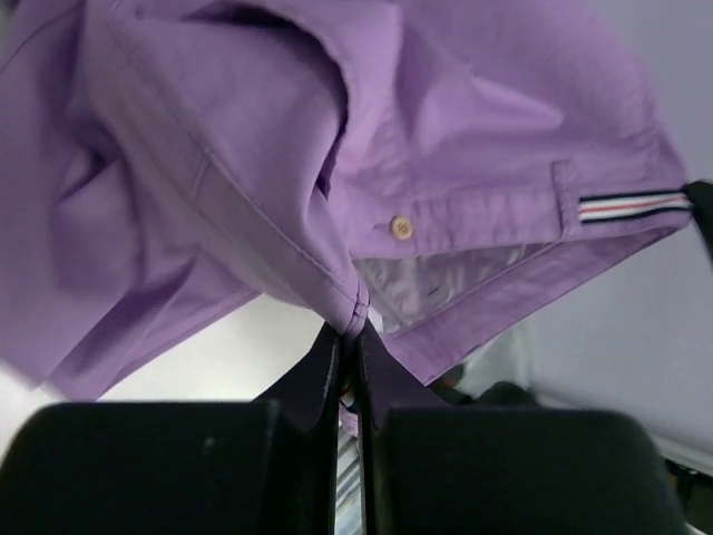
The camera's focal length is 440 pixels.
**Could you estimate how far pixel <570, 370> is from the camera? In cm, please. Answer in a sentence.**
From the lens, pixel <570, 370> is about 74.9 centimeters away.

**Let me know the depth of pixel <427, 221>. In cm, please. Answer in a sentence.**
Pixel <427, 221> is at a depth of 25.1 centimeters.

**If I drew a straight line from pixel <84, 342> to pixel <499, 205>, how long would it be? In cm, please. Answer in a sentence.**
The 3D distance between pixel <84, 342> and pixel <499, 205> comes to 24.7 centimeters.

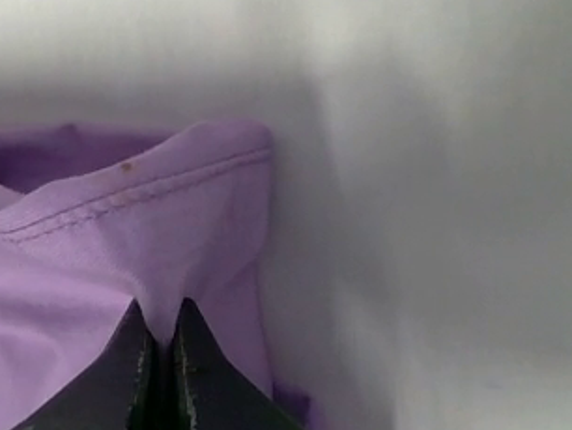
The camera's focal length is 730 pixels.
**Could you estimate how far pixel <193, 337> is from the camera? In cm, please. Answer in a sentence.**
From the lens, pixel <193, 337> is about 12.0 centimeters away.

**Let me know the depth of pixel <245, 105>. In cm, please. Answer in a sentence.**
Pixel <245, 105> is at a depth of 15.1 centimeters.

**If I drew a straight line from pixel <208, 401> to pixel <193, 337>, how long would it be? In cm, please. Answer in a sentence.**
The 3D distance between pixel <208, 401> and pixel <193, 337> comes to 2.8 centimeters.

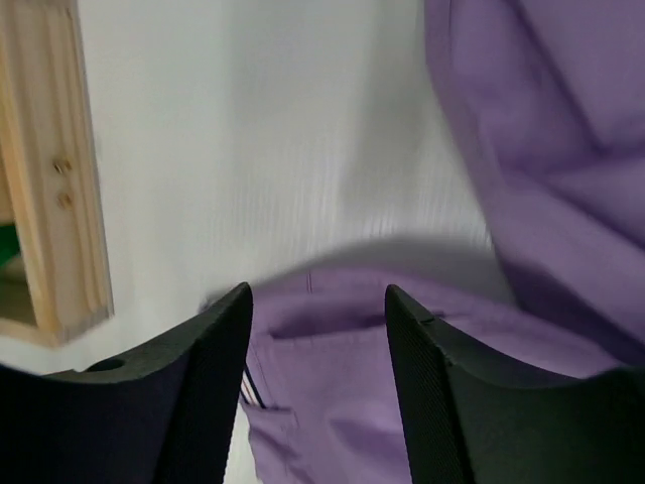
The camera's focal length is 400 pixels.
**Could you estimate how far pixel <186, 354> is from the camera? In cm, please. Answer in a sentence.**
From the lens, pixel <186, 354> is about 8.1 centimeters away.

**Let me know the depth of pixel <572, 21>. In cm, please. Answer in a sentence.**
Pixel <572, 21> is at a depth of 17.1 centimeters.

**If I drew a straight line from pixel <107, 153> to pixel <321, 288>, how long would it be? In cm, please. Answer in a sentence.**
The 3D distance between pixel <107, 153> and pixel <321, 288> comes to 17.6 centimeters.

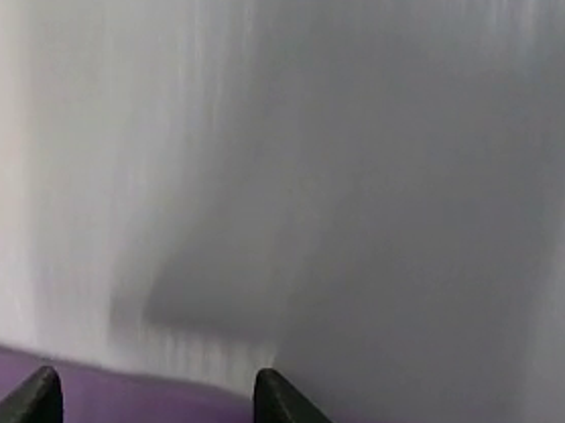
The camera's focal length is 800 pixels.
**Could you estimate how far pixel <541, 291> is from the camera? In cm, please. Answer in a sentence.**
From the lens, pixel <541, 291> is about 12.5 centimeters away.

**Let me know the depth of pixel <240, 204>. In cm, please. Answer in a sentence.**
Pixel <240, 204> is at a depth of 14.1 centimeters.

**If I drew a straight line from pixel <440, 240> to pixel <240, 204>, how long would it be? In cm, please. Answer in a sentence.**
The 3D distance between pixel <440, 240> and pixel <240, 204> comes to 3.4 centimeters.

